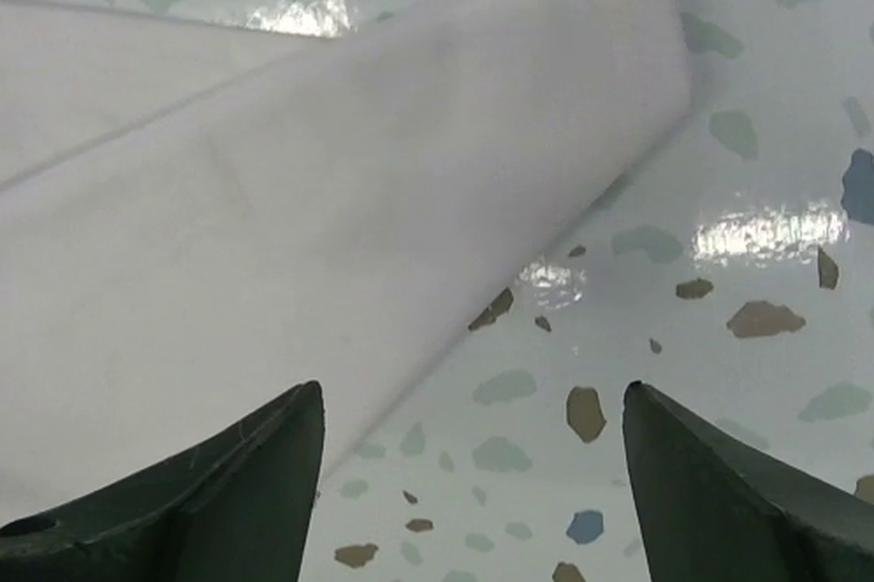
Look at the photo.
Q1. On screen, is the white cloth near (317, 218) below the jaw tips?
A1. no

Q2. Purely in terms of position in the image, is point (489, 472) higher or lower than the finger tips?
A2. lower

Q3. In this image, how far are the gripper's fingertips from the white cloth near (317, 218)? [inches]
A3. 3.7

